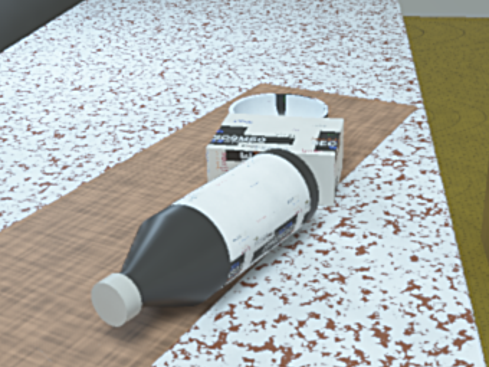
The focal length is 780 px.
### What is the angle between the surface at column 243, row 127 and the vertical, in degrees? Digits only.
90

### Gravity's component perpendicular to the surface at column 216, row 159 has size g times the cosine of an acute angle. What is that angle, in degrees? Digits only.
90

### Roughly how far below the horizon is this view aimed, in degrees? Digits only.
25

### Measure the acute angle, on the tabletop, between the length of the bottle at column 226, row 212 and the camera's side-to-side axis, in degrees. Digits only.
55

